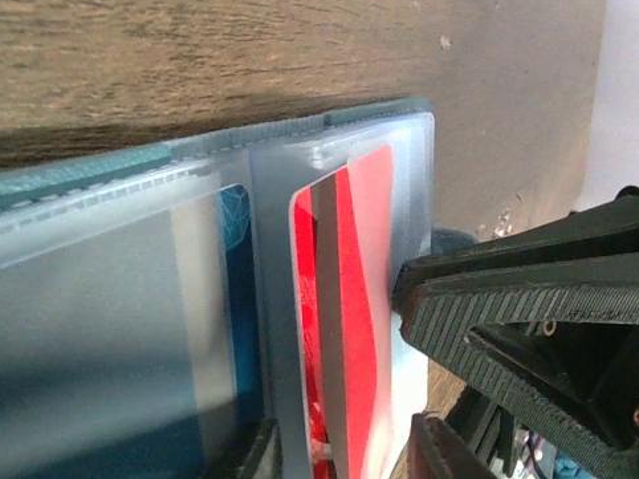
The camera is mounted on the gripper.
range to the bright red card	11.3 centimetres
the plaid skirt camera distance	not visible
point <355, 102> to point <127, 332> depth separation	5.5 centimetres
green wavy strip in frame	no
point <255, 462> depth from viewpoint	7.2 centimetres
